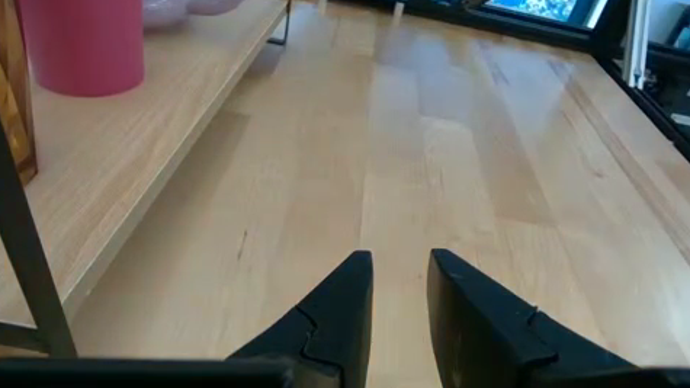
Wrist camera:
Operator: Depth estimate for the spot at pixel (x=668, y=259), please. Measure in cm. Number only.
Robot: 33.3
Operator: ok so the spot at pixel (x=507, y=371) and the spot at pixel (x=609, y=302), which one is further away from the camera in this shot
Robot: spot at pixel (x=609, y=302)
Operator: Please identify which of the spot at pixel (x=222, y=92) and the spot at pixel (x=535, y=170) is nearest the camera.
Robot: spot at pixel (x=222, y=92)
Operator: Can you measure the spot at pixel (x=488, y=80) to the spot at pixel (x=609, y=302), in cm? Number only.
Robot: 32.2
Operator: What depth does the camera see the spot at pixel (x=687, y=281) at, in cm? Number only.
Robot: 31.7
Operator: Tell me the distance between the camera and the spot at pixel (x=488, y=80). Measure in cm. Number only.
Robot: 54.0
